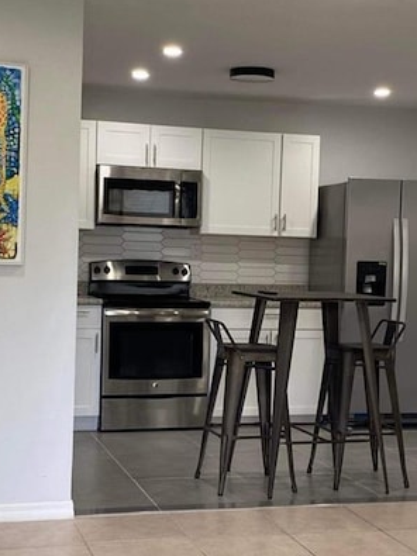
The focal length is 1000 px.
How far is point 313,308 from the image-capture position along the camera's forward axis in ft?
24.4

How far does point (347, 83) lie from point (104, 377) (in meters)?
2.60

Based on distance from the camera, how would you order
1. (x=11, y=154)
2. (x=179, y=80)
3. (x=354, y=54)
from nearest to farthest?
(x=11, y=154)
(x=354, y=54)
(x=179, y=80)

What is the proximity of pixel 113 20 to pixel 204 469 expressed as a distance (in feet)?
8.37

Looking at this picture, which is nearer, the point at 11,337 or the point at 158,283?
the point at 11,337

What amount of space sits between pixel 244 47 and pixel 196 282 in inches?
97.1

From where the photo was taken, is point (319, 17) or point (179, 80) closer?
point (319, 17)

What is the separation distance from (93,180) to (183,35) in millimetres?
1882

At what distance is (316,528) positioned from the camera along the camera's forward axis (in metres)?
4.59

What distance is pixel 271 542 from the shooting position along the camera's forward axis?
4.34m

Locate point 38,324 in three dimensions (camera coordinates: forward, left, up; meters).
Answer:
(4.59, 0.78, -0.21)

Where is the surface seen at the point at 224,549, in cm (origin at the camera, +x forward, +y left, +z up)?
(422, -7, -116)

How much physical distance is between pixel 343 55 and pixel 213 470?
253 cm

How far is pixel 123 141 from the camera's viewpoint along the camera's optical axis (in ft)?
23.3

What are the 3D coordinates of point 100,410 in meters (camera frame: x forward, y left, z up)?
(6.80, 0.74, -0.91)

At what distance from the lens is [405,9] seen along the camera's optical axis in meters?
4.64

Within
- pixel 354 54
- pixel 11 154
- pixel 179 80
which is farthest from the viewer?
pixel 179 80

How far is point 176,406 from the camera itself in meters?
6.95

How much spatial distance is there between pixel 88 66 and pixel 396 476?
3.21 m

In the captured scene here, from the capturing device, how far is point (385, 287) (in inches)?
281

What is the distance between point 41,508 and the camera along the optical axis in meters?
4.63

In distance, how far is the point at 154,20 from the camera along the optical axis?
5070 mm

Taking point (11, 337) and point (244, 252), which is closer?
point (11, 337)
